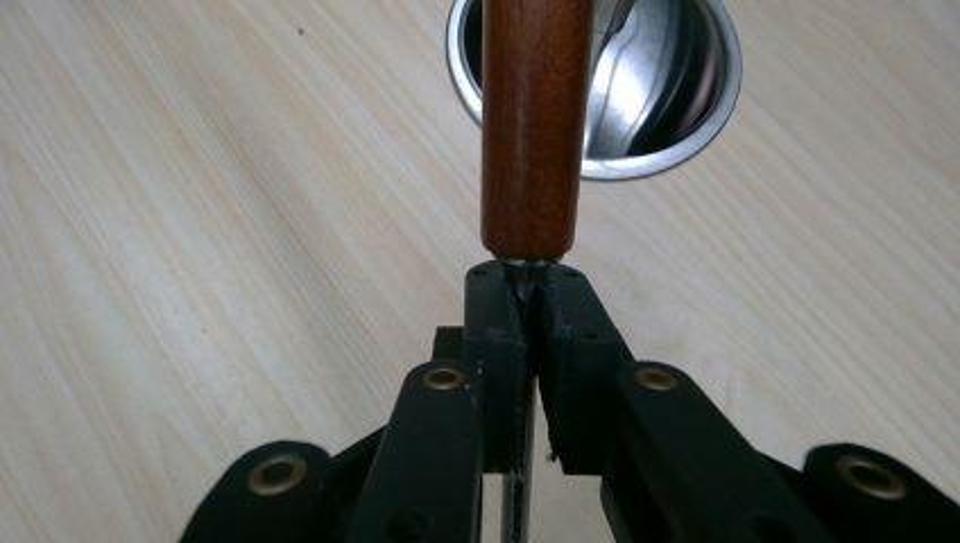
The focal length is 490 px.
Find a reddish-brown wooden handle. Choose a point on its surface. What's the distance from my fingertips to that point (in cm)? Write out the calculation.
Where the fingertips would meet: pixel (518, 299), depth ≈ 11.2 cm
Reddish-brown wooden handle: pixel (537, 30), depth ≈ 7.8 cm
Forward = object depth - fingertip depth = 7.8 - 11.2 = -3.4 cm
Right of the fingertips ≈ 0.0 cm
Down from the fingertips ≈ -4.5 cm
Distance = √(forward² + right² + down²) = √((-3.4)² + 0.0² + (-4.5)²) = 5.6 cm
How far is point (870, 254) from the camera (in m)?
0.222
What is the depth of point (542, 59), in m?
0.079
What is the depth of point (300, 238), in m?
0.213
